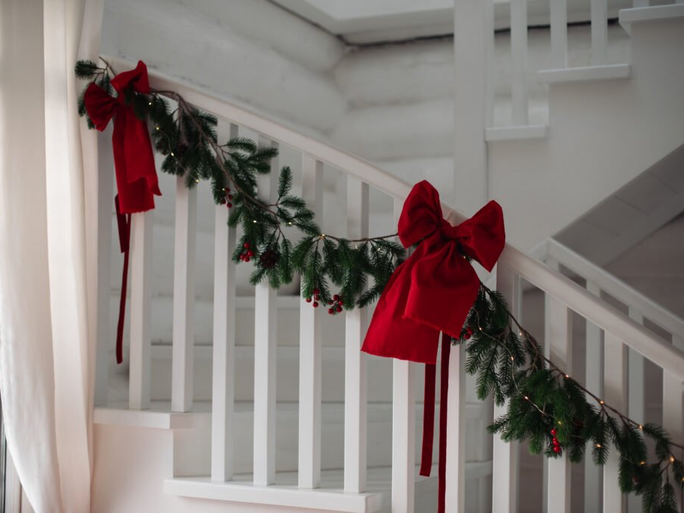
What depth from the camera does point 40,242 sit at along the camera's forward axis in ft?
6.11

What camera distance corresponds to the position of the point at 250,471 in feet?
6.82

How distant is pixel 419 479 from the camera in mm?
2104

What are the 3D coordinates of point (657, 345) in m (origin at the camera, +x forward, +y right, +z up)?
(1.58, 0.66, -0.19)

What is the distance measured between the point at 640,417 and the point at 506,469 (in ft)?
4.05

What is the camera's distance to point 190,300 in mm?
1983

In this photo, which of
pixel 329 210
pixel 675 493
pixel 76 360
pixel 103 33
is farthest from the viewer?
pixel 329 210

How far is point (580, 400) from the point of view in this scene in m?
1.61

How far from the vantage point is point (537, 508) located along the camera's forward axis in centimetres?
330

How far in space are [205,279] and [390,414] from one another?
100cm

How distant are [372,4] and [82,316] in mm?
2834

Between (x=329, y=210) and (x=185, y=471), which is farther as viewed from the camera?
(x=329, y=210)

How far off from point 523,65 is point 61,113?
1689 mm

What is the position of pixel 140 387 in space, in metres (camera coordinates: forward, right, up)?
(2.00, -0.54, -0.35)

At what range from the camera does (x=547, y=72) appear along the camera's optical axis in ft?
8.57

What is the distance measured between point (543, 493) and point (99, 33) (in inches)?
89.0

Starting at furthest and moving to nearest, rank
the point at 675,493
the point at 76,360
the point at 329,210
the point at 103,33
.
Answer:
1. the point at 329,210
2. the point at 103,33
3. the point at 76,360
4. the point at 675,493

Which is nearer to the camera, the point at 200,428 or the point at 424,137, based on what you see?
the point at 200,428

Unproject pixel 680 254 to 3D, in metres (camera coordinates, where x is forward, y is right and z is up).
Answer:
(3.32, 1.49, 0.01)

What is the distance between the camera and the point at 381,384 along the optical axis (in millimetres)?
2507

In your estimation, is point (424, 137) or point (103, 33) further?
point (424, 137)

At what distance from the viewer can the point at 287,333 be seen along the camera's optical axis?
8.78 ft

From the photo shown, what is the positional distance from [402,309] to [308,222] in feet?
1.17
